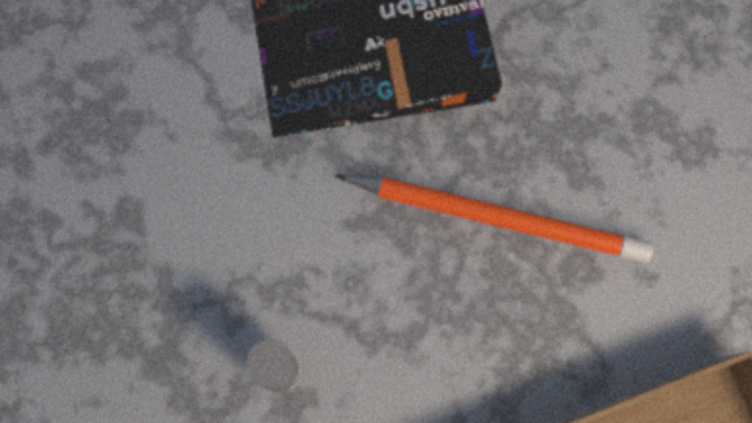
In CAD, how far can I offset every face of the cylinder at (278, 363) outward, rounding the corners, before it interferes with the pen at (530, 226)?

72 mm.

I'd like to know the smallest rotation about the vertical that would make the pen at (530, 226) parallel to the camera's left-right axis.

14 degrees.

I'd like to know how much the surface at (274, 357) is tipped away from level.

0 degrees.

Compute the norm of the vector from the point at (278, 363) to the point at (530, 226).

120 mm.

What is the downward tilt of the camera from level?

76 degrees.

